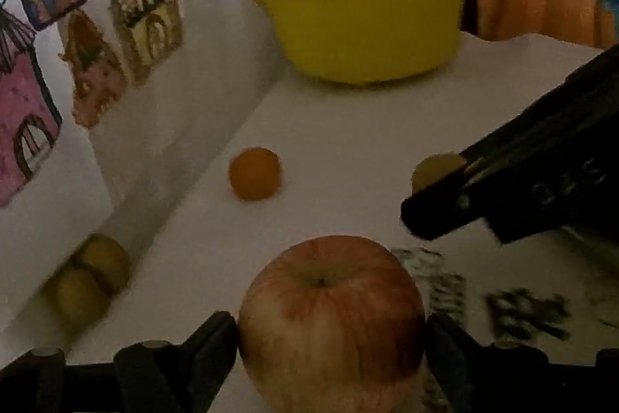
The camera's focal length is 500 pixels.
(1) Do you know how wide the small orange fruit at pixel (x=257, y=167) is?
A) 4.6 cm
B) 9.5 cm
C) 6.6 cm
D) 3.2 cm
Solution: D
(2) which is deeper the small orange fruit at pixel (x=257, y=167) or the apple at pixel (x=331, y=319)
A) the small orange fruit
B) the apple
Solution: A
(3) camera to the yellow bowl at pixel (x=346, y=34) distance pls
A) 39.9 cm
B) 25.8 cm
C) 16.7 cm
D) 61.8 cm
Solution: A
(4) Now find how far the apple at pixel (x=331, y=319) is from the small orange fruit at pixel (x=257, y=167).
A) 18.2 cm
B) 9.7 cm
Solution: A
